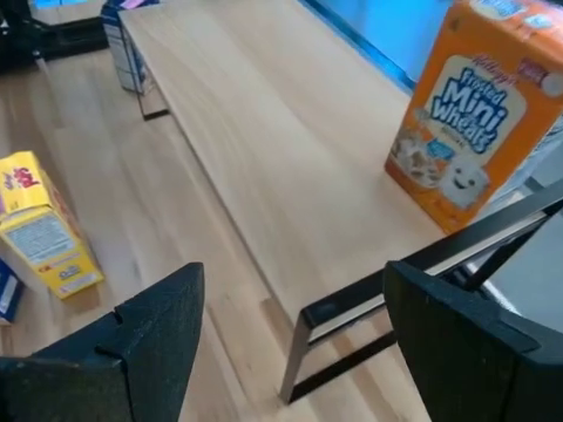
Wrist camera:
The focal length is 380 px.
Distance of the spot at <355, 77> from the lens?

0.354m.

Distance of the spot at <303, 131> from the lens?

0.305m.

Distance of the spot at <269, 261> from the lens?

0.232m.

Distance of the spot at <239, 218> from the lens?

0.250m.

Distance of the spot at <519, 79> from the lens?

0.179m.

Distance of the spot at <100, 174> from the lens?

0.454m.

